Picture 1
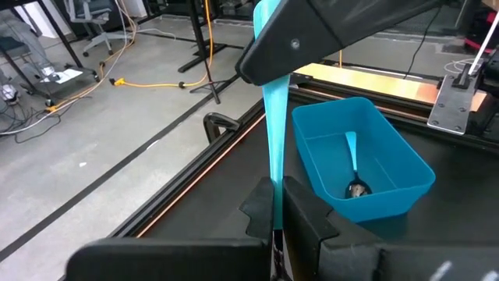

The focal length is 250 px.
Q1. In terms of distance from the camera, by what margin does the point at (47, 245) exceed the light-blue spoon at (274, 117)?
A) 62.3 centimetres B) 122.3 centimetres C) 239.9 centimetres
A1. B

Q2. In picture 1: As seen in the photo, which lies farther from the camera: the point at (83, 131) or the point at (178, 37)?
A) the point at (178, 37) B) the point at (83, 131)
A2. A

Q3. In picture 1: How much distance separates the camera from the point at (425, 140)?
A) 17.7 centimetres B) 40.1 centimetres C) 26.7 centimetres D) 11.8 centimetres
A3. B

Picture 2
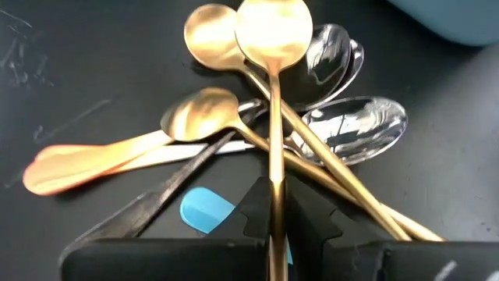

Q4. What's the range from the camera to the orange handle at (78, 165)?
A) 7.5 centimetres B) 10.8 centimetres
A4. B

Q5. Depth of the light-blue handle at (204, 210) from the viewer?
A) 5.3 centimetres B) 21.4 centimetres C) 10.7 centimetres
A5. C

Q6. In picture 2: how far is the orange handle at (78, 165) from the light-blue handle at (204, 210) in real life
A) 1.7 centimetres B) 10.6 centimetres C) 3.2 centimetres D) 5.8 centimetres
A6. D

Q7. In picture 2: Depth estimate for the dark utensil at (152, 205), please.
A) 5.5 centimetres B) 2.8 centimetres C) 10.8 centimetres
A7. C

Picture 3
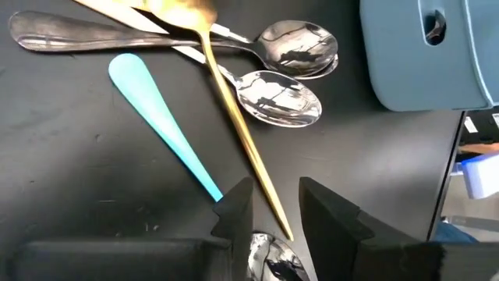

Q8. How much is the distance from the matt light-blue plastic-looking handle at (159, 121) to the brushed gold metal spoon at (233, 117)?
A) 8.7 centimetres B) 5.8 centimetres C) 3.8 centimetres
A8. C

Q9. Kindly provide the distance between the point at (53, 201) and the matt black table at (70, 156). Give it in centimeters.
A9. 1.9 centimetres

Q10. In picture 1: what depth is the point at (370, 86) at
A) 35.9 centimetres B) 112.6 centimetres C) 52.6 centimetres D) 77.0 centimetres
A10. C

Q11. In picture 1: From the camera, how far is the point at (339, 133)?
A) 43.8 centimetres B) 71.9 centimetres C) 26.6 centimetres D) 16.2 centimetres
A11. A

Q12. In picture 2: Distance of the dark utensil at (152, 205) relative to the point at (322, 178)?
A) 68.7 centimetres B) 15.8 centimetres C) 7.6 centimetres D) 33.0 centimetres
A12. C

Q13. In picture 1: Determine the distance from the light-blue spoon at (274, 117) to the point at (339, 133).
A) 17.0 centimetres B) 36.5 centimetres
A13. B

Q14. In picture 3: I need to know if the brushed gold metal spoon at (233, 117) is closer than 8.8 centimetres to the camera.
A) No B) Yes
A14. A

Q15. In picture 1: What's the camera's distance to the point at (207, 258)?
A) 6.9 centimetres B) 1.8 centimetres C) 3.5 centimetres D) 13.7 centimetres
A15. C

